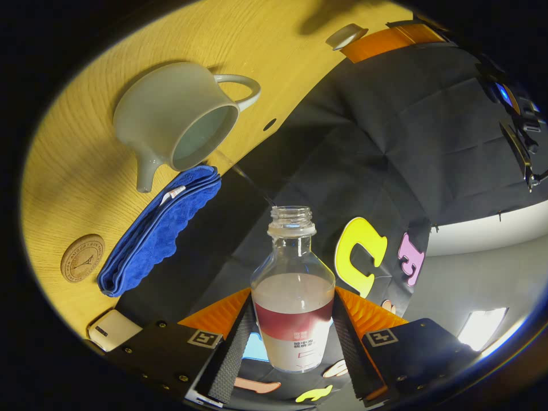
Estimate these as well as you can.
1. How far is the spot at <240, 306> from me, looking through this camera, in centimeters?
10.0 centimeters.
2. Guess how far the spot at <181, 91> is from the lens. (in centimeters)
7.9 centimeters.
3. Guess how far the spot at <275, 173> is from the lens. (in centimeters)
62.8 centimeters.
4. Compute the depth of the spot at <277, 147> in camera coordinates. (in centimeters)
63.1 centimeters.
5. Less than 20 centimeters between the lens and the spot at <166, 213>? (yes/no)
No.
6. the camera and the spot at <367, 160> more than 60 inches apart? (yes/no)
No.
